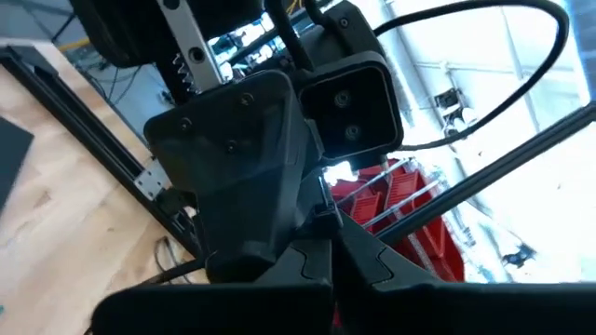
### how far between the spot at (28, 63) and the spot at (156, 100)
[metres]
2.86 metres

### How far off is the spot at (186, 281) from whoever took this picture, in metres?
0.61 metres

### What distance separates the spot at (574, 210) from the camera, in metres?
3.14 metres

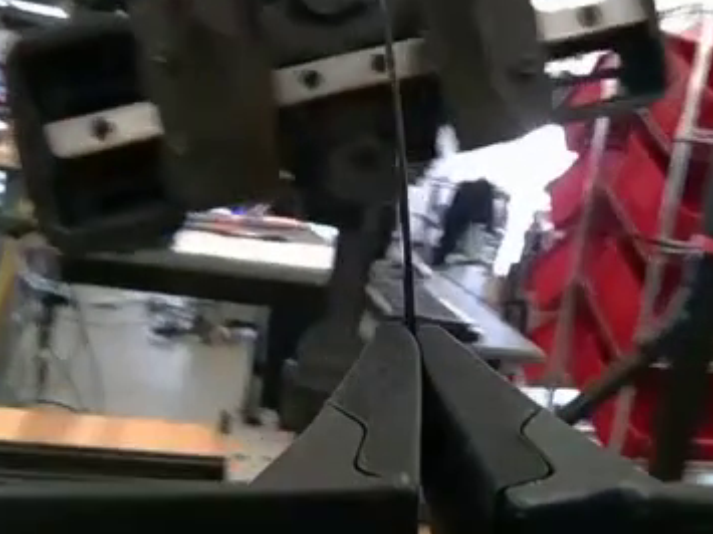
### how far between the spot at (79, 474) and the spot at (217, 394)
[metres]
2.40 metres

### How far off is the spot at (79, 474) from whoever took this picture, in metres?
0.59 metres

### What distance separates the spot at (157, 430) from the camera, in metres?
0.72 metres

